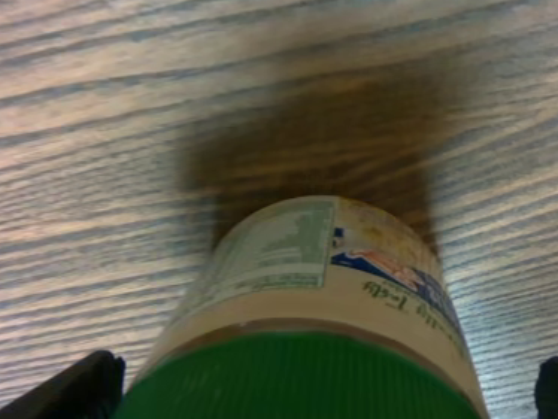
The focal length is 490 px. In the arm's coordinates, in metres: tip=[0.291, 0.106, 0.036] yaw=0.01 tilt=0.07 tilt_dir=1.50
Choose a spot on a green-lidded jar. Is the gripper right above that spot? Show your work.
Green-lidded jar: at (309, 376)
Where the gripper would land: (342, 274)
Offset right in the image ~ -0.005 m
Offset up in the image ~ 0.020 m (measured in the arm's xy plane; from this camera angle, the point appears below the landing spot)
Image right, in the arm's axes = (cos(yaw), sin(yaw)) = (cos(0.01), sin(0.01)) = (1.000, 0.010)
Image up, in the arm's axes = (-sin(yaw), cos(yaw)) = (-0.010, 1.000)
Move = offset right * image right + offset up * image up = -0.005 * (1.000, 0.010) + 0.020 * (-0.010, 1.000) = (-0.005, 0.020) m
Target = tip + move = (0.291, 0.106) + (-0.005, 0.020) = (0.286, 0.126) m
Length of the move = sqrt((-0.005)**2 + 0.020**2) = 0.021 m
Lined up (within 0.02 m)? 0.021 >= 0.02, so no
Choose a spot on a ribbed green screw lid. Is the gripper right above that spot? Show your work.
Ribbed green screw lid: at (296, 403)
Where the gripper would land: (342, 274)
Offset right in the image ~ -0.006 m
Offset up in the image ~ 0.020 m (measured in the arm's xy plane; from this camera angle, the point appears below the landing spot)
Image right, in the arm's axes = (cos(yaw), sin(yaw)) = (cos(0.01), sin(0.01)) = (1.000, 0.010)
Image up, in the arm's axes = (-sin(yaw), cos(yaw)) = (-0.010, 1.000)
Move = offset right * image right + offset up * image up = -0.006 * (1.000, 0.010) + 0.020 * (-0.010, 1.000) = (-0.006, 0.020) m
Target = tip + move = (0.291, 0.106) + (-0.006, 0.020) = (0.285, 0.126) m
Length of the move = sqrt((-0.006)**2 + 0.020**2) = 0.021 m
Lined up (within 0.02 m)? 0.021 >= 0.02, so no
